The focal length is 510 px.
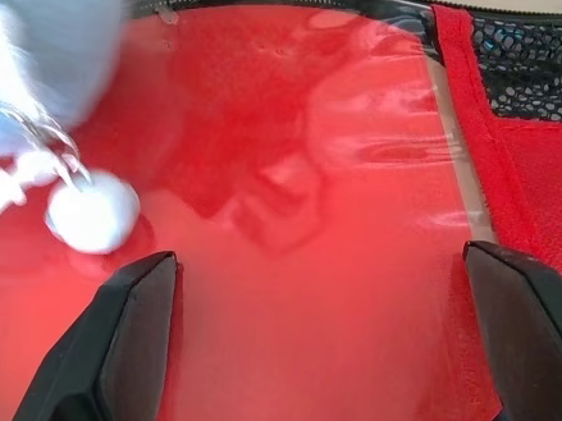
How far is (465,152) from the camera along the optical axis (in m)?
0.148

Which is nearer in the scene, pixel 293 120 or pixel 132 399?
pixel 132 399

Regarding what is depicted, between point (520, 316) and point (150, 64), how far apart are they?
13.0cm

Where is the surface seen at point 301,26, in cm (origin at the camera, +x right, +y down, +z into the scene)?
(0.7, -6.1, 17.2)

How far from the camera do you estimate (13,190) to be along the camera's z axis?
0.132 m

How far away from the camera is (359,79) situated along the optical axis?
162 mm

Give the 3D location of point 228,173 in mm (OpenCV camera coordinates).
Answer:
(-15, -11, 148)

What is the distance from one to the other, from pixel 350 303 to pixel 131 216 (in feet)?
0.200

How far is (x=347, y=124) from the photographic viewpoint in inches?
6.10

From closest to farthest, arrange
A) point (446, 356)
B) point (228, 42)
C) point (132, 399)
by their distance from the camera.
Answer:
1. point (132, 399)
2. point (446, 356)
3. point (228, 42)

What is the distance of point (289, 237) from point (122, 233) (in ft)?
0.145

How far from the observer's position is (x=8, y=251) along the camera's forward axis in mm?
130

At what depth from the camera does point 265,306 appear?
131 millimetres

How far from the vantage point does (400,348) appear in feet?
0.410

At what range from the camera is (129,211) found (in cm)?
13.0

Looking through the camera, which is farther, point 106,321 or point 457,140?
point 457,140

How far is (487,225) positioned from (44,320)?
0.118 metres

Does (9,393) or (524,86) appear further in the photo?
(524,86)

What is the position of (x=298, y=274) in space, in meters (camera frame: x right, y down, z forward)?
(0.005, 0.017, 0.135)

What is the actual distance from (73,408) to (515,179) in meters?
0.123

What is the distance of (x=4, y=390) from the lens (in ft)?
0.381

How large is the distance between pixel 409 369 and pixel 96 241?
0.084 meters

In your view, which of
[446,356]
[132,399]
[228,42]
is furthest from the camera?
[228,42]
